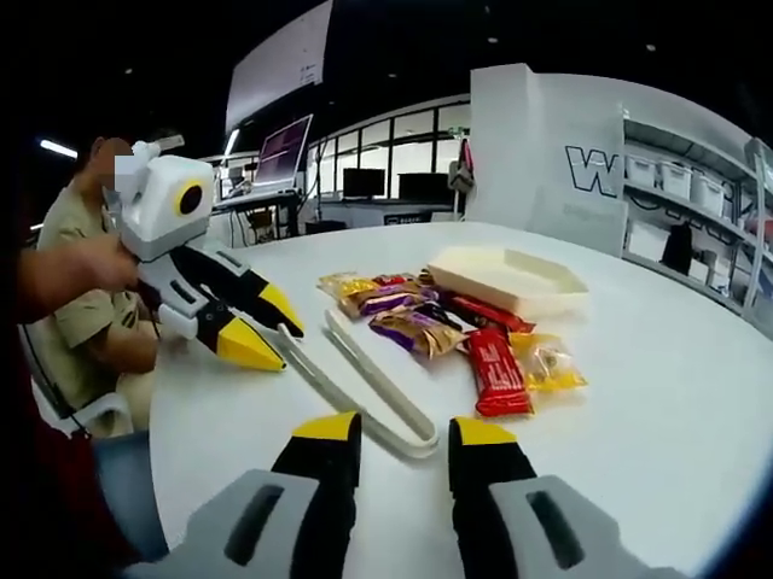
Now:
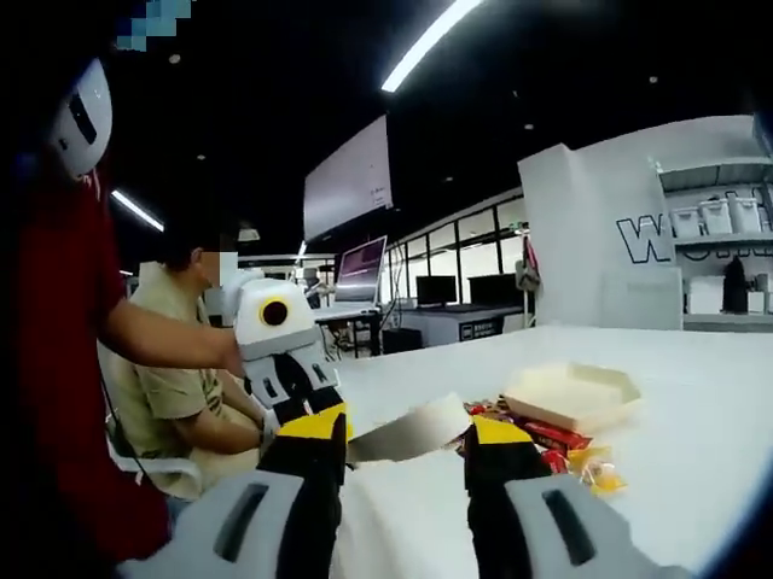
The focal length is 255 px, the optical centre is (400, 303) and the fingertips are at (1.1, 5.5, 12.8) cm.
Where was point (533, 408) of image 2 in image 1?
[463, 280]
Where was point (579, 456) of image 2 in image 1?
[524, 341]
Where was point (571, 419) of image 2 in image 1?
[512, 295]
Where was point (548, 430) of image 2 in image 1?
[482, 307]
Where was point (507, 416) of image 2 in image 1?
[432, 291]
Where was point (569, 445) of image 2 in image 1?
[509, 327]
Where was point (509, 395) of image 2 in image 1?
[434, 264]
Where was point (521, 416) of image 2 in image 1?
[448, 290]
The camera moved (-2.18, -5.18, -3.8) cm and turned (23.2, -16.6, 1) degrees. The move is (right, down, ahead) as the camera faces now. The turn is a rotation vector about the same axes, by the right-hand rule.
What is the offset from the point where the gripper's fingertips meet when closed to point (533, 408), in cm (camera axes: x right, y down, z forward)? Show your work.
In image 1: (463, 280)
Lens distortion: too large to triangulate
Estimated depth: about 25.3 cm
Right of the camera: about 15.6 cm
Down from the camera: about 12.4 cm
From the fingertips = (right, down, depth) - fingertips = (15.6, 12.4, 25.3) - (1.1, 5.5, 12.8) = (14.5, 6.9, 12.5) cm
Between the fingers? no
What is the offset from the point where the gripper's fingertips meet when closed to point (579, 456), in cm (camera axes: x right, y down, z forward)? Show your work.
In image 1: (524, 341)
Lens distortion: too large to triangulate
Estimated depth: about 15.7 cm
Right of the camera: about 16.2 cm
Down from the camera: about 14.0 cm
From the fingertips = (right, down, depth) - fingertips = (16.2, 14.0, 15.7) - (1.1, 5.5, 12.8) = (15.1, 8.5, 2.9) cm
Between the fingers? no
